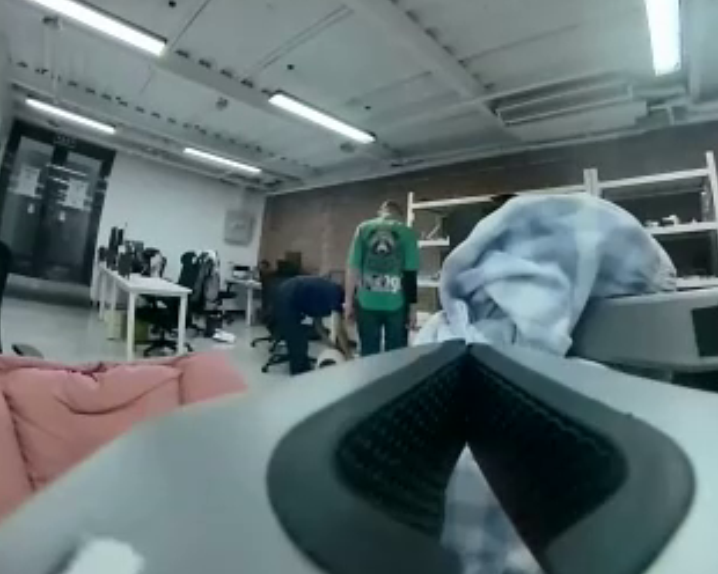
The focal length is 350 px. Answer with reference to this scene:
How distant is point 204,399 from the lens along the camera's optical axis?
0.867 m

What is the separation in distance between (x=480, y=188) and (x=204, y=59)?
339.0 cm

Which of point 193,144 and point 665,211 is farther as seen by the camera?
point 193,144

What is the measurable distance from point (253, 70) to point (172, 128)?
92.40 inches

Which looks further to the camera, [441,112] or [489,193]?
[489,193]

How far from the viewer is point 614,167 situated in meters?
2.781

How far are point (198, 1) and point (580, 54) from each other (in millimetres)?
3199

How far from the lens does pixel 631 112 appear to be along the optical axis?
7.443ft

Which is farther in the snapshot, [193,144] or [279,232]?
[279,232]

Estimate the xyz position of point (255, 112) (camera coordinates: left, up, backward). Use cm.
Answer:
(141.0, 210.6, -415.1)

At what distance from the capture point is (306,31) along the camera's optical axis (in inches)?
95.45

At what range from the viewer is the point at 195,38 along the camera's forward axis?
2657mm

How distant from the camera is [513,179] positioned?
363.6 centimetres

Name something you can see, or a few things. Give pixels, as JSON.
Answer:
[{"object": "pink seat", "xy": [47, 396]}, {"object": "cloth", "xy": [489, 561]}]

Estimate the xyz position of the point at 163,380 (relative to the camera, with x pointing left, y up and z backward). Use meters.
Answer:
(0.452, -0.230, -0.836)

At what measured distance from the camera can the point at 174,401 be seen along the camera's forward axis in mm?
850

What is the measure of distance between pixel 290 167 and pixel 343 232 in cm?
149.5

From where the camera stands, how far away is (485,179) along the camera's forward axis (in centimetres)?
390.4
